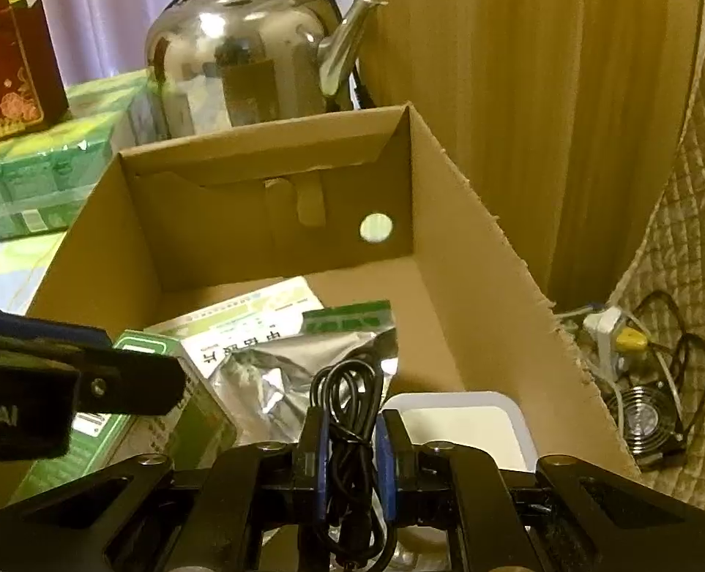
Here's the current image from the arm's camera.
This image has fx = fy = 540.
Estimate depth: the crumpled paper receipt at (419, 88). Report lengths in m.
not in this picture
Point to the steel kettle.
(241, 55)
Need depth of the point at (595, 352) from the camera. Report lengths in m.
0.729 m
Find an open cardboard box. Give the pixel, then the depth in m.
(469, 238), 0.274 m
